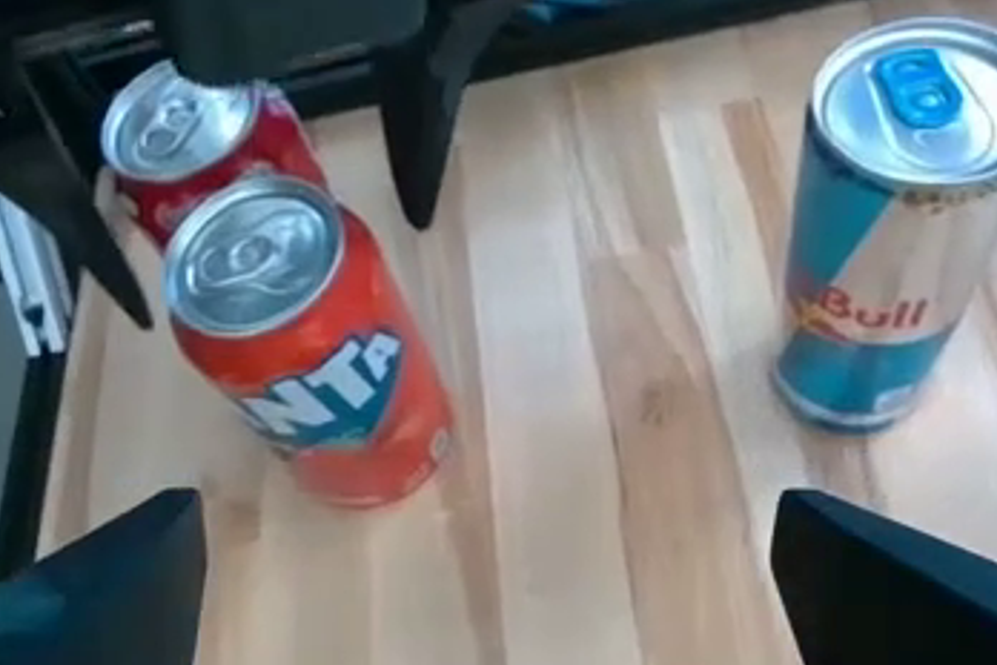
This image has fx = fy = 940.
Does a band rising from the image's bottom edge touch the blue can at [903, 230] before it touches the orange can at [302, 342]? No.
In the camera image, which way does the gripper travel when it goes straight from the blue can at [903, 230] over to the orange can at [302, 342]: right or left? Left.
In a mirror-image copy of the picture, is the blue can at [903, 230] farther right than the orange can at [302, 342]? No.
